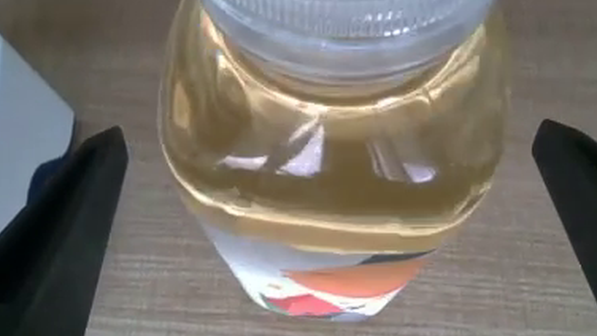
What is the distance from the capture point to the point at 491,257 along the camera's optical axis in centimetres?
19.9

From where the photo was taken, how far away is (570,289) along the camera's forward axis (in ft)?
0.635

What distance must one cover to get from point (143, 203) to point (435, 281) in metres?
0.121

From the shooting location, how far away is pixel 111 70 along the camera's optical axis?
0.237 meters

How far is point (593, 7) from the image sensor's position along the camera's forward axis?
9.85 inches

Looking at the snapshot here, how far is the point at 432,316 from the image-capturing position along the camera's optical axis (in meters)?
0.190

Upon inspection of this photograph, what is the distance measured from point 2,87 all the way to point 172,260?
8.7cm

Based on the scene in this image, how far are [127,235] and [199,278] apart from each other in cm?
3.5

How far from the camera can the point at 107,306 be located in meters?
0.194

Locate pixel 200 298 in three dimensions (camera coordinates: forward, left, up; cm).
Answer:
(19.5, 3.8, -5.0)

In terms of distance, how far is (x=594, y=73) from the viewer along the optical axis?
23.4 cm

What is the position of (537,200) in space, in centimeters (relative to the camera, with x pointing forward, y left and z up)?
(20.9, -9.6, -1.3)

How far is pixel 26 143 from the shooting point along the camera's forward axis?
17.3 cm

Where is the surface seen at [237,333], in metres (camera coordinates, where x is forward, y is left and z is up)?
(0.189, 0.023, -0.062)

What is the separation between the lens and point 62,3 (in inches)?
10.03
